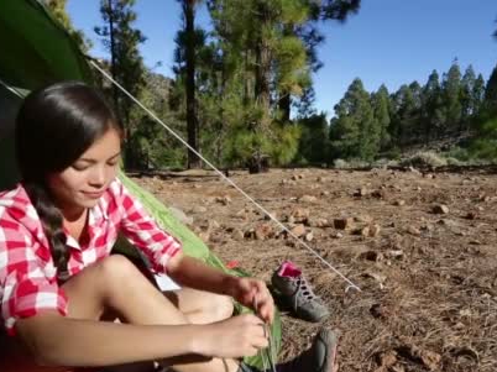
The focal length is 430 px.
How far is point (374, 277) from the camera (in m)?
2.256
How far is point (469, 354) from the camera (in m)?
1.615
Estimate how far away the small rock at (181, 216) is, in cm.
347.2
